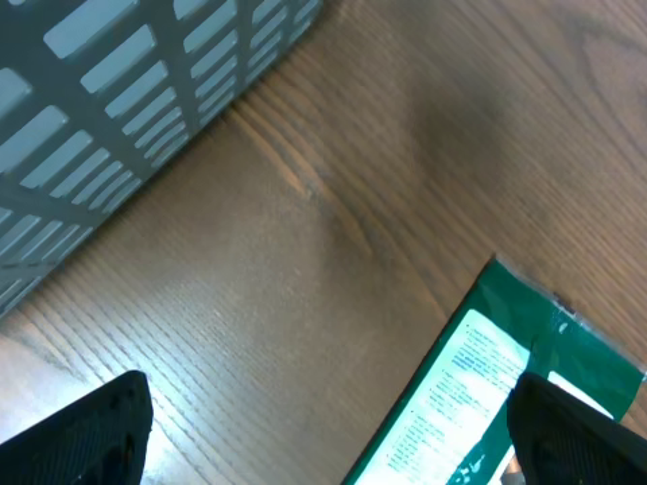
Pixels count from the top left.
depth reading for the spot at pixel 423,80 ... 325 mm.
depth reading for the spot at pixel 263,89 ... 307 mm.
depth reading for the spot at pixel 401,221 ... 309 mm.
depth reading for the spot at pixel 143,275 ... 283 mm.
